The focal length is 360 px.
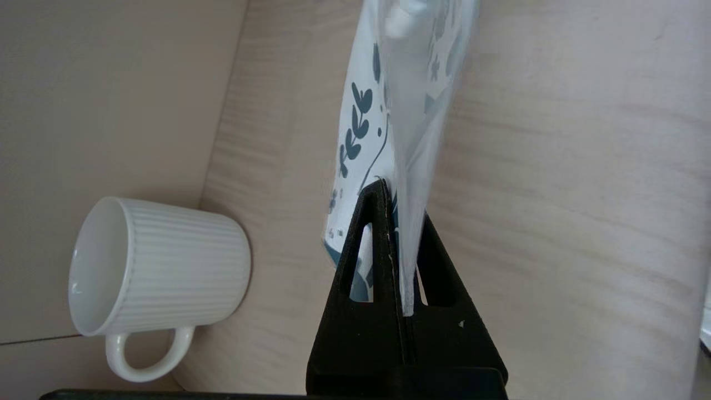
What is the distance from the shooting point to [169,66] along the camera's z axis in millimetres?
326

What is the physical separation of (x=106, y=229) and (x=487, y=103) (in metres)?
0.287

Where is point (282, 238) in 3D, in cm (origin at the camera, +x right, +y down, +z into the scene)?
(-5.7, 2.4, 27.7)

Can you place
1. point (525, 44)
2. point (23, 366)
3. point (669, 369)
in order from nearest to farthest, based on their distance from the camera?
point (669, 369)
point (525, 44)
point (23, 366)

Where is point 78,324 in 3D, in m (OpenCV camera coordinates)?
(-0.189, 0.081, 0.243)

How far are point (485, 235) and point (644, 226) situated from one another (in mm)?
68

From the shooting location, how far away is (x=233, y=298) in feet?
0.939

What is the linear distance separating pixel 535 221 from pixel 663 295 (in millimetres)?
59

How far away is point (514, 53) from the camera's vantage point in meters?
0.202

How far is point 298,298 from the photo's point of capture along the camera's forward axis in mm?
258

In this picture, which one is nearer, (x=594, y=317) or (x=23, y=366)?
(x=594, y=317)

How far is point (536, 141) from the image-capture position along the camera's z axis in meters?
0.187

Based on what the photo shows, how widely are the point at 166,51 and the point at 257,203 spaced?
16.6cm

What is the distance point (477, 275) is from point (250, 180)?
0.204 m

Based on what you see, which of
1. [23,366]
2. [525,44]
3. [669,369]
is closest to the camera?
[669,369]

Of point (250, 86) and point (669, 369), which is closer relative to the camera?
point (669, 369)

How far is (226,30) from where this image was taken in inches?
13.96

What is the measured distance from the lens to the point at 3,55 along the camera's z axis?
0.802 feet

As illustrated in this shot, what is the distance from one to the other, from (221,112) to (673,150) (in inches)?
13.44

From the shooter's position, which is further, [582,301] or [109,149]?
[109,149]

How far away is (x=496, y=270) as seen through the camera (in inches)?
7.22

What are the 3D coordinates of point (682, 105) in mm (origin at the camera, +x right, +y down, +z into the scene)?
(147, -45, 160)

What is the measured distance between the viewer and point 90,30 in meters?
0.279
